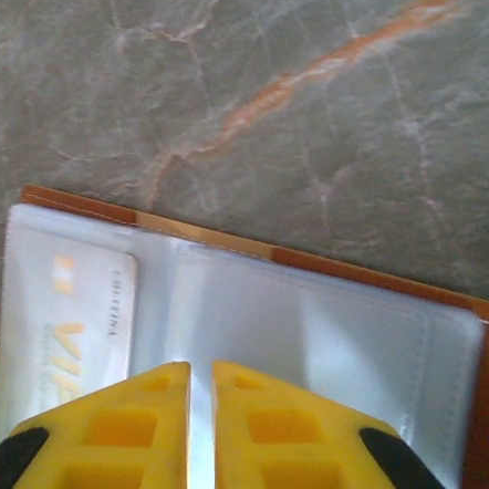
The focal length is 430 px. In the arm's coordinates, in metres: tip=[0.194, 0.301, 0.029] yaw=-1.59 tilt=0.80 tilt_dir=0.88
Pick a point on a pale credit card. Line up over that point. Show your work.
Pale credit card: at (68, 289)
Spot straight below the gripper: (241, 365)
Error right in the image ≈ -0.051 m
Error up in the image ≈ 0.015 m
Image right, in the arm's axes = (cos(yaw), sin(yaw)) = (cos(-1.59), sin(-1.59)) = (-0.019, -1.000)
Image up, in the arm's axes = (-sin(yaw), cos(yaw)) = (1.000, -0.019)
Move = error right × image right + error up × image up = -0.051 × (-0.019, -1.000) + 0.015 × (1.000, -0.019) = (0.016, 0.051) m
Goal = tip + move = (0.194, 0.301) + (0.016, 0.051) = (0.210, 0.352) m
Distance to move = √(0.016² + 0.051²) = 0.053 m
Already lined up (within 0.02 m)? 0.053 ≥ 0.02, so no
